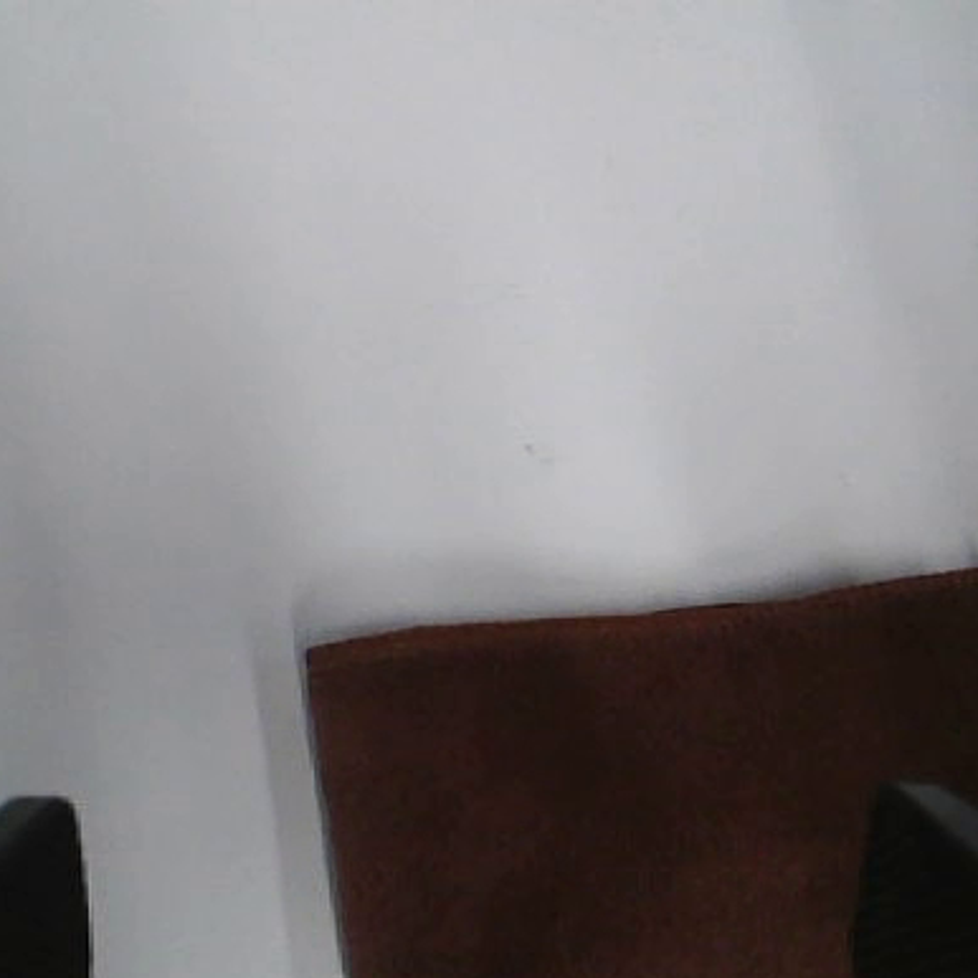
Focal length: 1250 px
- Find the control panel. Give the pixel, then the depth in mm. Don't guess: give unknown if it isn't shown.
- unknown
